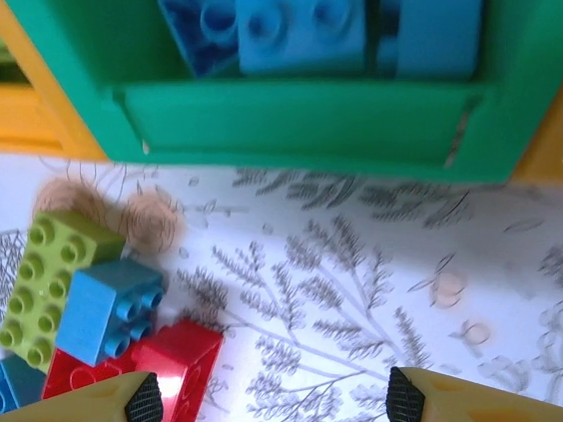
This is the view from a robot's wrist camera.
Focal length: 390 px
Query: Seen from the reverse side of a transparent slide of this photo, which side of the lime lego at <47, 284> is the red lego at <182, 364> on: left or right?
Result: left
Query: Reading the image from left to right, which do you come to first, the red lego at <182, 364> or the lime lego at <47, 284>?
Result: the lime lego
